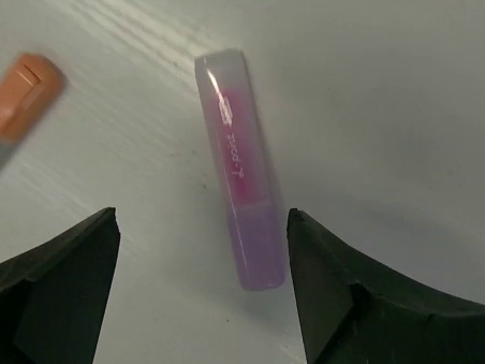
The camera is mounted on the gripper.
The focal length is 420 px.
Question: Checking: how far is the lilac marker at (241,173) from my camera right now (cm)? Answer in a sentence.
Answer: The lilac marker at (241,173) is at a depth of 20.6 centimetres.

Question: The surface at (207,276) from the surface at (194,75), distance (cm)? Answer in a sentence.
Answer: From the surface at (207,276) to the surface at (194,75) it is 10.9 centimetres.

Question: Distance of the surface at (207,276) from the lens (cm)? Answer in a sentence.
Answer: From the lens, the surface at (207,276) is about 23.4 centimetres away.

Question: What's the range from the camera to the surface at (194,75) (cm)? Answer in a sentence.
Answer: From where the picture was taken, the surface at (194,75) is about 21.0 centimetres away.

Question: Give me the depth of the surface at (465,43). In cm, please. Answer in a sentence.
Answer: From the look of it, the surface at (465,43) is 20.0 centimetres from the camera.

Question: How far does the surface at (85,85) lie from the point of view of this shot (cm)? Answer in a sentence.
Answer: The surface at (85,85) appears at a camera distance of 21.5 centimetres.

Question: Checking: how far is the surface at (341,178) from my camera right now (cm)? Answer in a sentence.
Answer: The surface at (341,178) appears at a camera distance of 21.8 centimetres.

